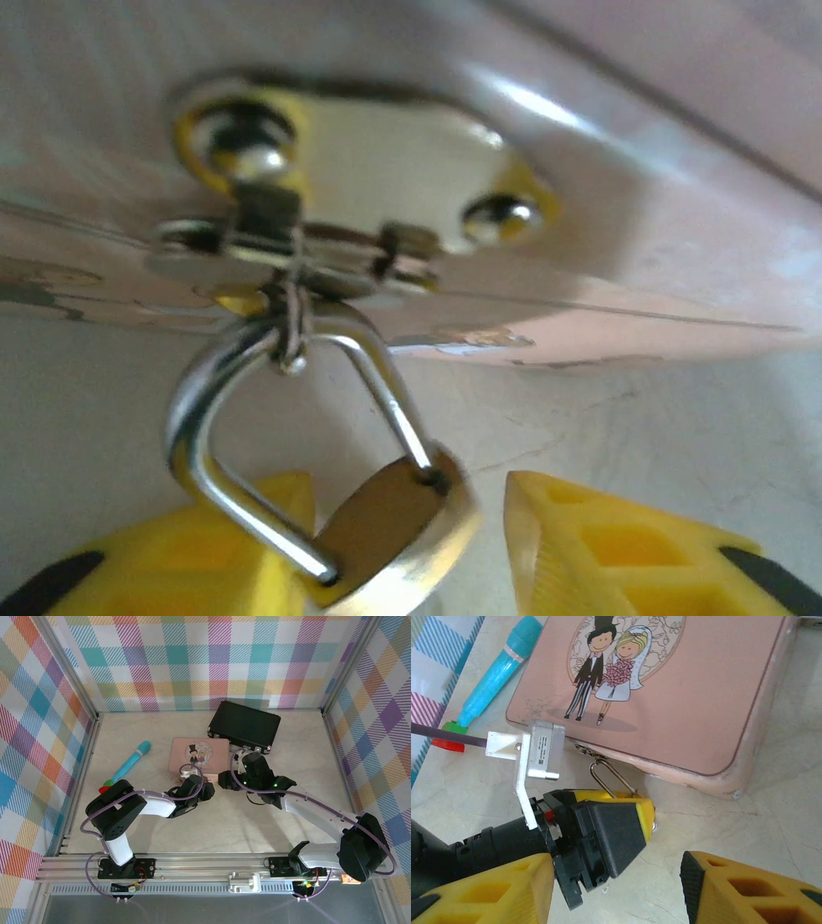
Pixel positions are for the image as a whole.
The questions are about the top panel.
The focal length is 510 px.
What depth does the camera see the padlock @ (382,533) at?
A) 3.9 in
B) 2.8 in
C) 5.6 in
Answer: B
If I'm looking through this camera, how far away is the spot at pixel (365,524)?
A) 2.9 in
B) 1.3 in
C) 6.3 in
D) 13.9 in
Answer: A
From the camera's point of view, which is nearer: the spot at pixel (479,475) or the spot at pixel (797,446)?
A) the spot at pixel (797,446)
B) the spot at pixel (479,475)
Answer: B
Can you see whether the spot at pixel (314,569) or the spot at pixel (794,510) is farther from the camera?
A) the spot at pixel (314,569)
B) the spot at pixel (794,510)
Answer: B
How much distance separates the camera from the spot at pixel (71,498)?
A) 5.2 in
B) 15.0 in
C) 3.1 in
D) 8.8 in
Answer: C
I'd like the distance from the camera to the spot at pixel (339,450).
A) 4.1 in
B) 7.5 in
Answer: A
